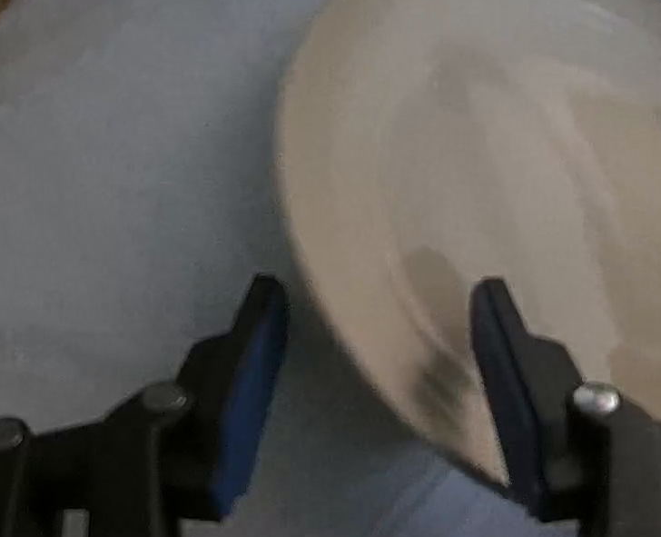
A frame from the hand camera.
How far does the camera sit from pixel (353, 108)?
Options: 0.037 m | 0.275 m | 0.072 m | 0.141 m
0.141 m
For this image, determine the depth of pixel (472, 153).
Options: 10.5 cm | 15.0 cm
15.0 cm
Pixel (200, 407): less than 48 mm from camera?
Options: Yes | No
No
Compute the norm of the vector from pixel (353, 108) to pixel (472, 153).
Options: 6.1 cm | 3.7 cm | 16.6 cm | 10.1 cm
3.7 cm
